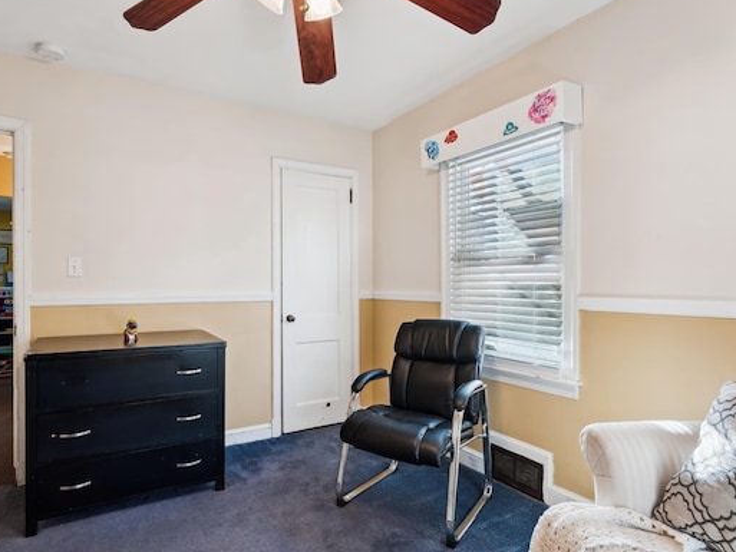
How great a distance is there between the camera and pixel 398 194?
348cm

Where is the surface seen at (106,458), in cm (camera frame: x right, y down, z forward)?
(-128, 89, 209)

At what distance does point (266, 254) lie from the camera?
3.24 meters

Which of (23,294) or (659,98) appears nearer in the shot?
(659,98)

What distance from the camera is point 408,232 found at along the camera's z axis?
3379 mm

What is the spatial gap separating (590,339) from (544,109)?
1146 mm

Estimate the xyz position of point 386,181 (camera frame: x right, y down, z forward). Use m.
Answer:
(0.14, -0.77, 3.62)

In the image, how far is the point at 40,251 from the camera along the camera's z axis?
2.48 m

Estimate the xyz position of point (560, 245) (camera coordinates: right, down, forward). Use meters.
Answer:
(0.98, -0.15, 2.31)

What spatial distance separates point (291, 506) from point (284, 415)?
43.3 inches

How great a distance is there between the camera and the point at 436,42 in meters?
2.43

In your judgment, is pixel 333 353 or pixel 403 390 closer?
pixel 403 390

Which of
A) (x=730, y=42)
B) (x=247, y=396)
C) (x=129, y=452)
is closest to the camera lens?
(x=730, y=42)

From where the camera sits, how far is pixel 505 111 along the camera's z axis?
8.05ft

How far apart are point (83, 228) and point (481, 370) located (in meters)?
2.50

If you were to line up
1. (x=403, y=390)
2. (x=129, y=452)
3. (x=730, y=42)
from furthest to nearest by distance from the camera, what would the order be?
(x=403, y=390) > (x=129, y=452) > (x=730, y=42)

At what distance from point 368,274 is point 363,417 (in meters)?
1.69

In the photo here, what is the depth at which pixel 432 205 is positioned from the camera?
10.3 ft

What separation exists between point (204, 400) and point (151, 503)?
1.91 ft

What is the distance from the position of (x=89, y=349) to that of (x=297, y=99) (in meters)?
2.09

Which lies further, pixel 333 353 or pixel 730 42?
pixel 333 353

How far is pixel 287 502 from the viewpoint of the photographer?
7.51 ft

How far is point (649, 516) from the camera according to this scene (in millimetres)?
1307
